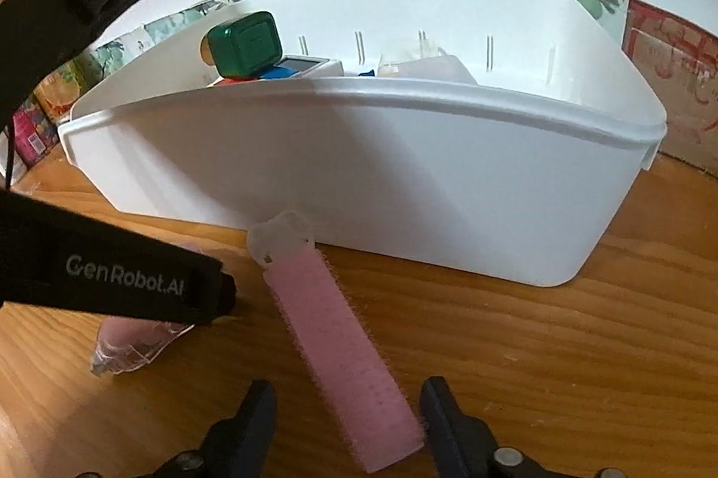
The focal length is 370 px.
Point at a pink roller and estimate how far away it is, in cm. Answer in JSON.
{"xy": [338, 349], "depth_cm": 11.9}
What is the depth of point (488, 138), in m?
0.090
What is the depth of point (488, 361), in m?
0.131
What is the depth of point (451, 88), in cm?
8.2
